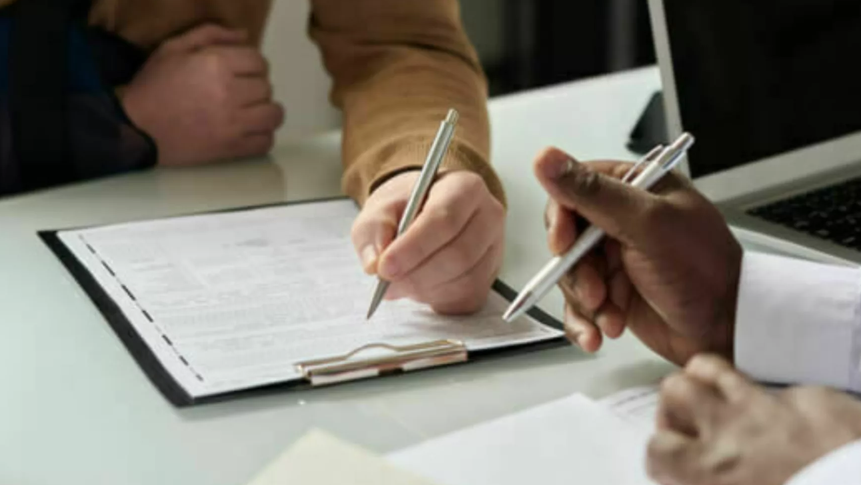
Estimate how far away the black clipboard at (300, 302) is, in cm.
81.4
